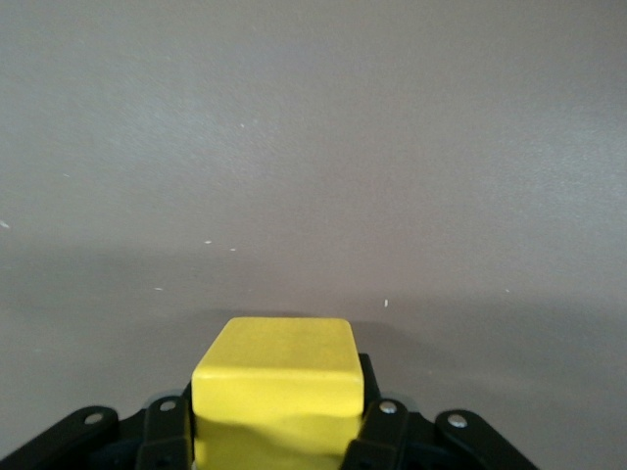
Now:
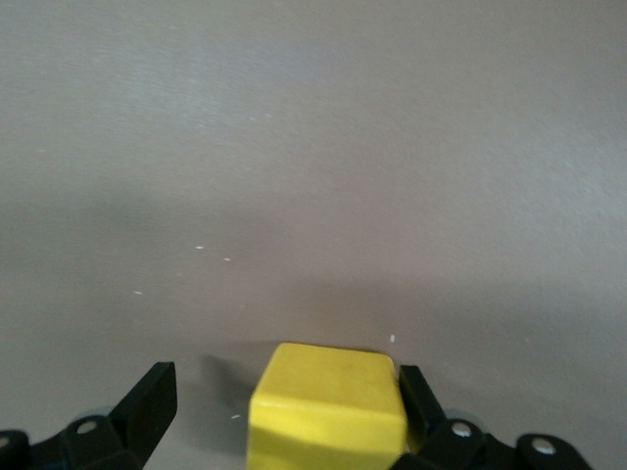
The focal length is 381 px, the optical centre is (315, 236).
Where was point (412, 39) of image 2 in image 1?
[370, 41]
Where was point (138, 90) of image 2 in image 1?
[143, 114]
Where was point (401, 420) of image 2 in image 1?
moved
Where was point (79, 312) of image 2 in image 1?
[109, 313]
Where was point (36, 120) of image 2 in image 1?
[61, 151]
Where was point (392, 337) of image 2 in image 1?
[386, 302]
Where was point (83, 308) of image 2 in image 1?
[112, 309]
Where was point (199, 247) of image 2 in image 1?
[207, 242]
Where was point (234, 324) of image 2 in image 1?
[245, 307]
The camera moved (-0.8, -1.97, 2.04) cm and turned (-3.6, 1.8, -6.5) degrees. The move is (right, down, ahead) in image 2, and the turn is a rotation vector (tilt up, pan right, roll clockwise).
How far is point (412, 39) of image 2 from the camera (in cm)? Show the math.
In image 1: (370, 41)
Lens distortion: small
Corrected for the turn = (370, 41) rotated by (3.6, -1.8, 6.5) degrees = (383, 18)
Shift in x = 383 − 412 = -29 px
Pixels from centre = 383 − 315 = 68 px
Depth = (focal length × move right − pixels from centre × move ahead) / shift = (381 × (-0.8) − 68 × 2.04) / (-29) = (-304.8 − 138.72) / (-29) = -443.52 / (-29) = 15.3 cm
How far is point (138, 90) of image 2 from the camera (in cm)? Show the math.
In image 1: (143, 114)
Lens distortion: small
Corrected for the turn = (143, 114) rotated by (3.6, -1.8, 6.5) degrees = (141, 65)
Shift in y = 65 − 90 = -25 px
Pixels from centre = 65 − 236 = -171 px
Depth = (focal length × move down − pixels from centre × move ahead) / shift = (381 × (-1.97) − (-171) × 2.04) / (-25) = (-750.57 − (-348.84)) / (-25) = -401.73 / (-25) = 16.1 cm
